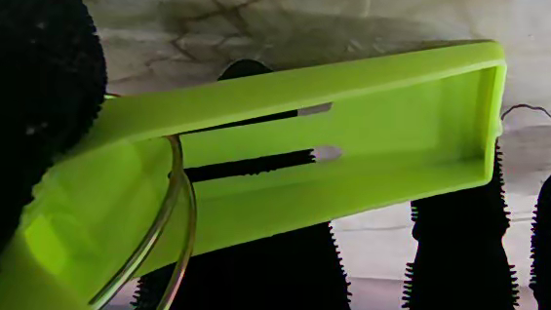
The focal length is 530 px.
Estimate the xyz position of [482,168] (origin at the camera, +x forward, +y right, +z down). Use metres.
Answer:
(0.106, 0.043, 0.003)

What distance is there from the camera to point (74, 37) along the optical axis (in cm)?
7.6

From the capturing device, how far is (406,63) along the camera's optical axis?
0.083 metres

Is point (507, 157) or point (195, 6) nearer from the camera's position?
point (195, 6)

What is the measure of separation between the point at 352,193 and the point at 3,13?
6.5 cm

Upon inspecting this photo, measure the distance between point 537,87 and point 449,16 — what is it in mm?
30

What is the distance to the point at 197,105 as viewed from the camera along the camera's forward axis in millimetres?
82

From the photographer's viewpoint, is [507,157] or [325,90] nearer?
[325,90]

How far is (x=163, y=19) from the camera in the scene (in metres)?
0.094

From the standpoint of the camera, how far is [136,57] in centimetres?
10.8

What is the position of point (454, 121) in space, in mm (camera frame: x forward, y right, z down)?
(100, 35, -7)

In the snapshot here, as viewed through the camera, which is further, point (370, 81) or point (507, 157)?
point (507, 157)

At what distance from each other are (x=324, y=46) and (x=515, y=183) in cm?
8.8

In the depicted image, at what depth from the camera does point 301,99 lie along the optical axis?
0.082m

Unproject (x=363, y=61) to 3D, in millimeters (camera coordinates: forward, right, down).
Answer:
(83, 14, -15)

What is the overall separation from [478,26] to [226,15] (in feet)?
0.134

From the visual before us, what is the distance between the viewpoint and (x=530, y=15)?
3.02 inches

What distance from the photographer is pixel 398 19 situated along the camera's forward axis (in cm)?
8.3

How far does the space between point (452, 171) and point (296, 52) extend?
0.133ft

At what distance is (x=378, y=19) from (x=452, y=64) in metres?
0.014

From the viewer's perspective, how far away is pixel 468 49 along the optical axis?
0.275ft
